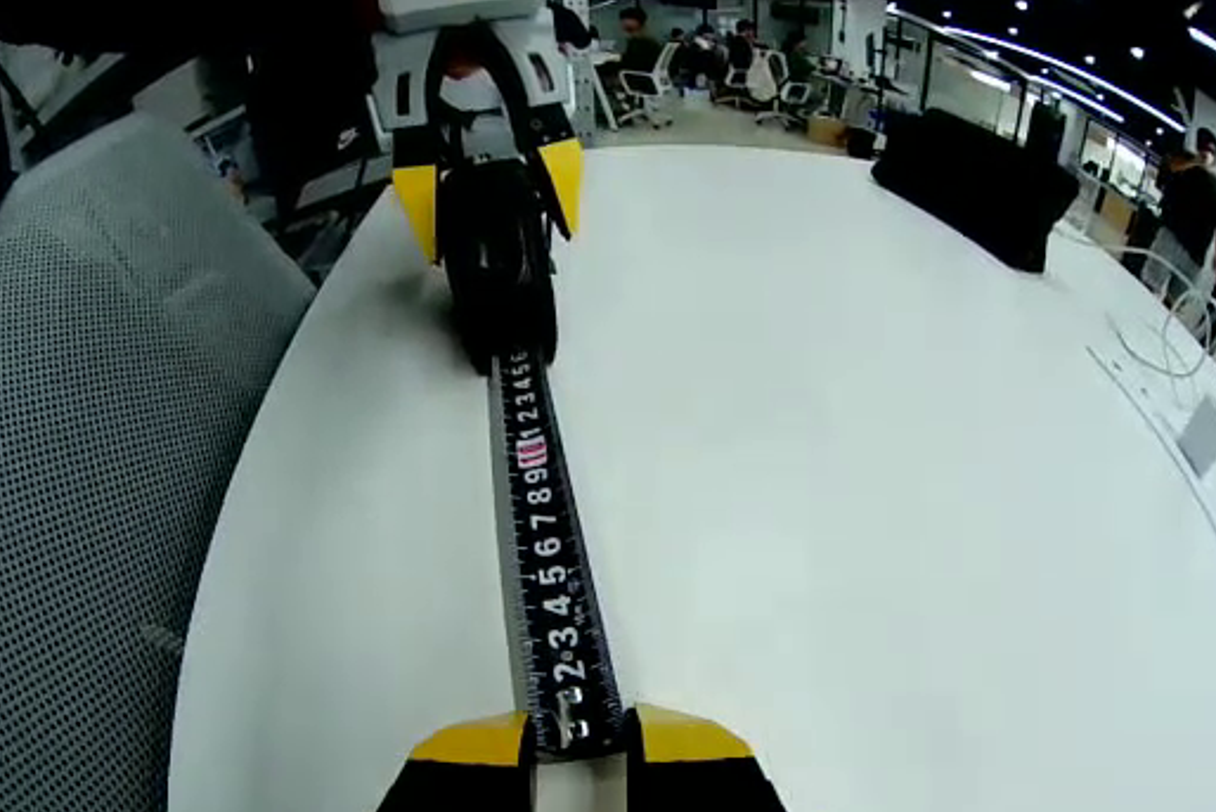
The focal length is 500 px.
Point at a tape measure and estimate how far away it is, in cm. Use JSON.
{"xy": [559, 640], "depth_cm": 13.2}
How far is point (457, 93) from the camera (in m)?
0.886
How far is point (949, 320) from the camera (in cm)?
23.5
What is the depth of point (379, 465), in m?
0.193
